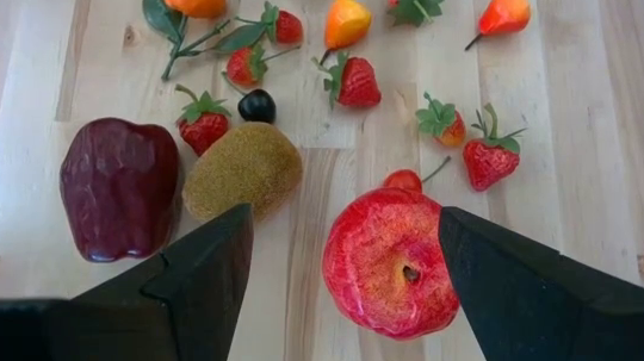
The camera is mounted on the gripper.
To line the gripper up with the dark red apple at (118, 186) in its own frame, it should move 11.5 cm to the left and 3.2 cm down.
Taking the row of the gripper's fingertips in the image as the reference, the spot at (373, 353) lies below it.
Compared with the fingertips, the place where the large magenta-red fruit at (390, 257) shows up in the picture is lower.
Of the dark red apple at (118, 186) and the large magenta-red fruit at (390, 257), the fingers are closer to the large magenta-red fruit.
